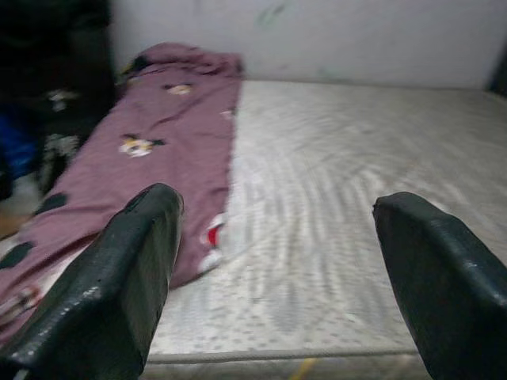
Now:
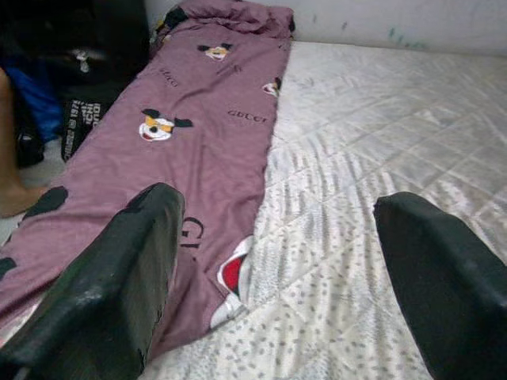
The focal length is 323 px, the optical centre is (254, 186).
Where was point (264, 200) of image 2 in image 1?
[231, 192]
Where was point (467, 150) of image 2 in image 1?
[383, 151]
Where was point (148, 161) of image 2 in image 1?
[133, 170]
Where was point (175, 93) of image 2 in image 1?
[148, 121]
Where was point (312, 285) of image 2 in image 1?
[273, 242]
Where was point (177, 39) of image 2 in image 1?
[144, 81]
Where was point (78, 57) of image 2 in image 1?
[51, 98]
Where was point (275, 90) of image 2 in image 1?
[231, 116]
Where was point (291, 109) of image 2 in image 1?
[245, 130]
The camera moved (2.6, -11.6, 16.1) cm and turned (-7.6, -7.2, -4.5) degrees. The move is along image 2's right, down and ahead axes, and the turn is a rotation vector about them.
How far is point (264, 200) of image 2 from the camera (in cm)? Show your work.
Match in image 1: (231, 192)
Lens distortion: small
With the camera's turn undone = (231, 192) rotated by (7.6, 7.2, 4.5) degrees = (273, 149)
Shift in y = 149 − 200 = -51 px
Pixels from centre = 149 − 186 = -37 px
Depth = (focal length × move down − pixels from centre × move ahead) ÷ shift = (323 × (-11.6) − (-37) × 16.1) ÷ (-51) = (-3746.8 − (-595.7)) ÷ (-51) = -3151.1 ÷ (-51) = 61.8 cm
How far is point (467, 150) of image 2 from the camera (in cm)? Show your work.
Match in image 1: (383, 151)
Lens distortion: small
With the camera's turn undone = (383, 151) rotated by (7.6, 7.2, 4.5) degrees = (441, 116)
Shift in y = 116 − 150 = -34 px
Pixels from centre = 116 − 186 = -70 px
Depth = (focal length × move down − pixels from centre × move ahead) ÷ shift = (323 × (-11.6) − (-70) × 16.1) ÷ (-34) = (-3746.8 − (-1127)) ÷ (-34) = -2619.8 ÷ (-34) = 77.1 cm
